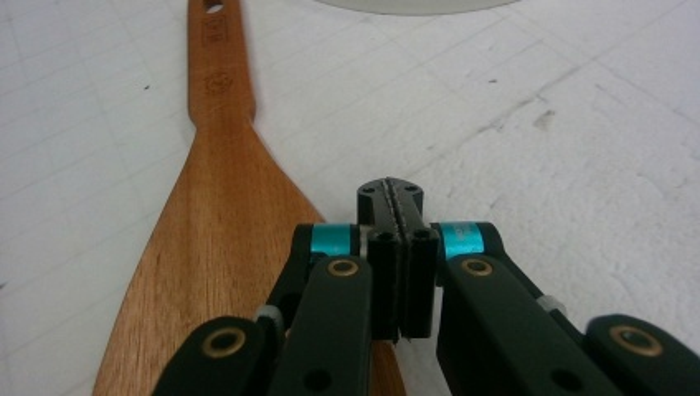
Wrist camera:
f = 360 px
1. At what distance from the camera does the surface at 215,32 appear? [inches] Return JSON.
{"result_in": 6.3}
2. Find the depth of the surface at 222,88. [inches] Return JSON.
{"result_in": 5.6}
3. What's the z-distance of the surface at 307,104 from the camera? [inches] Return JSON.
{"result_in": 5.3}
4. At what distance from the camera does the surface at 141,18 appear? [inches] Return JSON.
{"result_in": 6.8}
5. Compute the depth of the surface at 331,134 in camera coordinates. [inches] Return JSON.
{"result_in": 5.0}
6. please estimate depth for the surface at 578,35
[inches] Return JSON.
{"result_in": 5.8}
